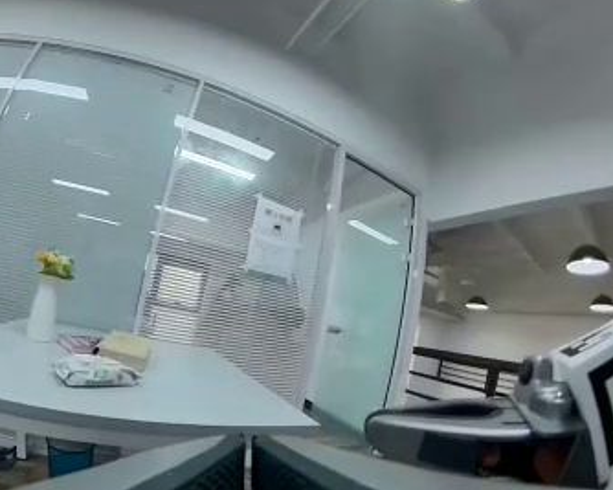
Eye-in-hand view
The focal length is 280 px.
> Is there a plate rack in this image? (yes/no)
no
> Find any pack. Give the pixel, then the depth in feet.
(92, 373), 1.5 feet
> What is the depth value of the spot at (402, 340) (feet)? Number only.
7.7
